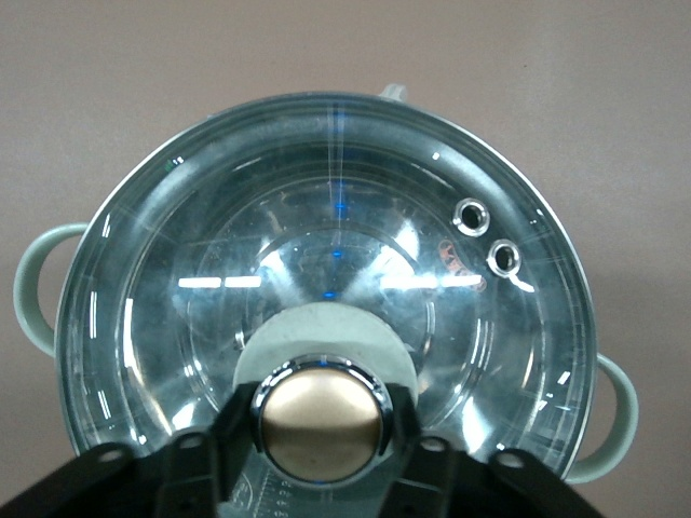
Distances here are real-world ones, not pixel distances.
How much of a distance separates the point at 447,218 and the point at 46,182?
299 mm

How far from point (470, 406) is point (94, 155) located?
31.0 centimetres

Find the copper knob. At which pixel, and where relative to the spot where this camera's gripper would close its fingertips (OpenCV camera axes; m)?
[321, 423], offset (0.001, -0.011, -0.030)

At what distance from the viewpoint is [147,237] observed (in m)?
0.191

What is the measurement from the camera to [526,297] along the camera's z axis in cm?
19.1

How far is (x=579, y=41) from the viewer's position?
0.303m

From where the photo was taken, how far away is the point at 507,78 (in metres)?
0.305

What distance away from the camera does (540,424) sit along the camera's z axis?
0.188 meters

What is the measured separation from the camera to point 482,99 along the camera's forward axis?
12.05 inches

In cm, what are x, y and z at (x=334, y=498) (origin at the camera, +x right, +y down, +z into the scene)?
(-0.6, 10.3, 18.3)

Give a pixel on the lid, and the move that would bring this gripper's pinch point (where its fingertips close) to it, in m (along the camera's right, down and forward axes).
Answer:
[325,271], offset (-0.001, -0.059, 0.036)

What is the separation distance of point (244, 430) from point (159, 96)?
265 millimetres

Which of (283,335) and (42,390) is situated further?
(42,390)

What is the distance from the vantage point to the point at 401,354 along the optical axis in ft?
0.528

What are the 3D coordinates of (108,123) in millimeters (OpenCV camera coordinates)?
(-178, -104, 308)

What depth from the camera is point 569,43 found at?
30.3 centimetres

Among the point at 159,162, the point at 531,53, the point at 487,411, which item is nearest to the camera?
the point at 159,162

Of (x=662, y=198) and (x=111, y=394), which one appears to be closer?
(x=111, y=394)

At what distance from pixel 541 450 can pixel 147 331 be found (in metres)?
0.191
